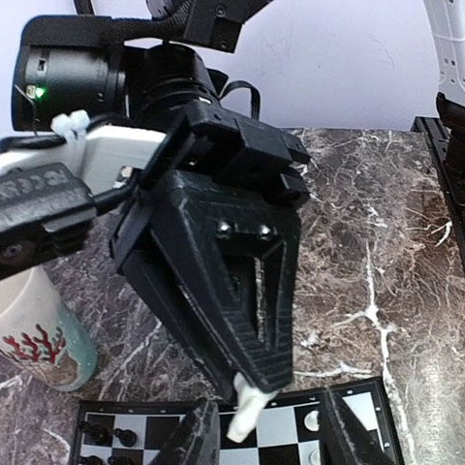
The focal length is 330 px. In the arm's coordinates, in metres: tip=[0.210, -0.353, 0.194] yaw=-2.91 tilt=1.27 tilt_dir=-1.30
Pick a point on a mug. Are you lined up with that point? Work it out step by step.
Mug: at (18, 317)
Going straight down, the gripper lands: below the image
Error right in the image ≈ -0.201 m
Error up in the image ≈ 0.079 m
Image right, in the arm's axes = (cos(yaw), sin(yaw)) = (cos(-2.91), sin(-2.91)) = (-0.973, -0.230)
Image up, in the arm's axes = (-sin(yaw), cos(yaw)) = (0.230, -0.973)
Move = error right · image right + error up · image up = -0.201 · (-0.973, -0.230) + 0.079 · (0.230, -0.973) = (0.214, -0.031) m
New position = tip + move = (0.210, -0.353) + (0.214, -0.031) = (0.424, -0.384) m
Length of the move = √(0.214² + (-0.031)²) = 0.216 m
Lined up (within 0.02 m)? 0.216 ≥ 0.02, so no
